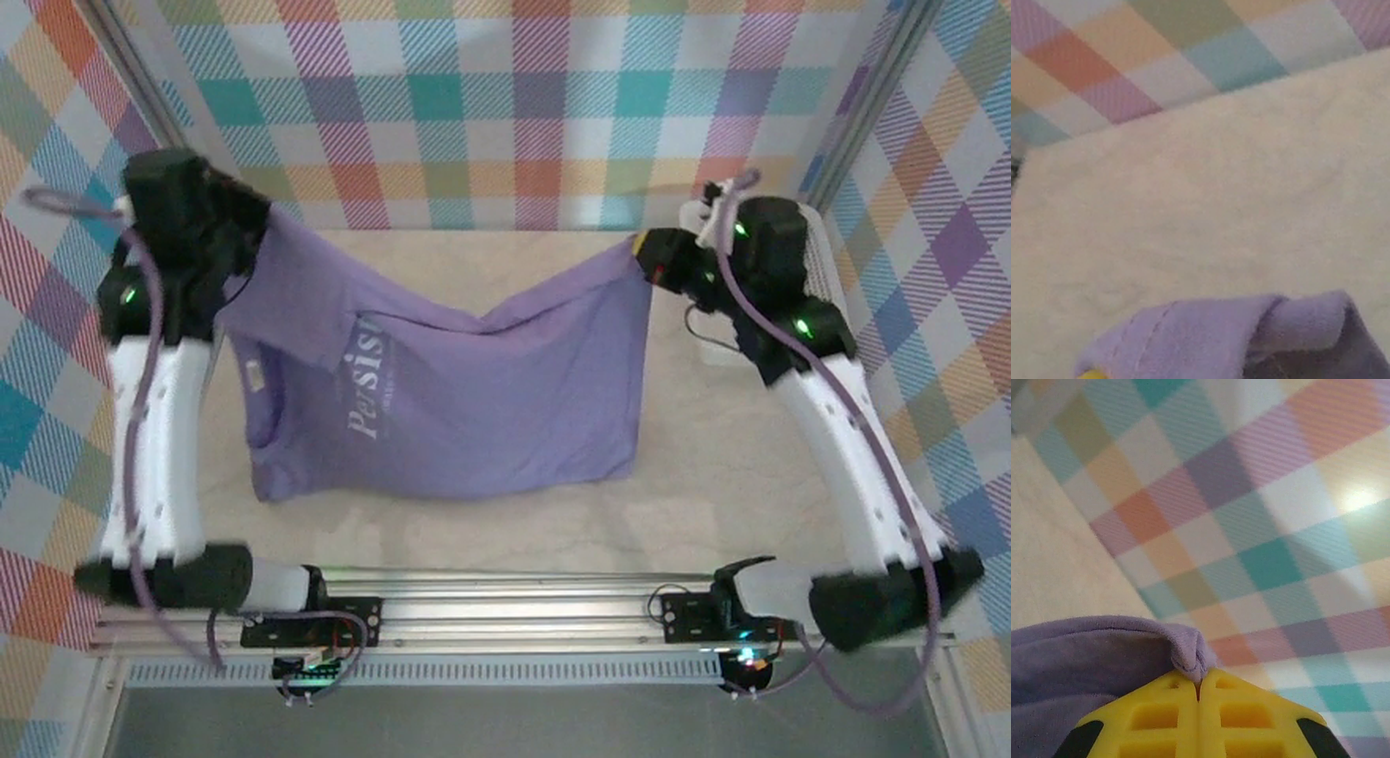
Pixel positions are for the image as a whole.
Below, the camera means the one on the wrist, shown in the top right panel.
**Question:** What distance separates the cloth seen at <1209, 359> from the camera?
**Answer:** 7.6 cm

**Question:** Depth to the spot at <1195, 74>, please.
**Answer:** 70.1 cm

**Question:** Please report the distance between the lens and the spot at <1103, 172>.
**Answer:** 78.6 cm

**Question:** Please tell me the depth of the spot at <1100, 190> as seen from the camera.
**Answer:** 77.4 cm

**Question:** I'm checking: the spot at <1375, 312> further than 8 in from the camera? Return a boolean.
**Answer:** true

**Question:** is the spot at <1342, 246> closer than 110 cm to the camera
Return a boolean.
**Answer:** true

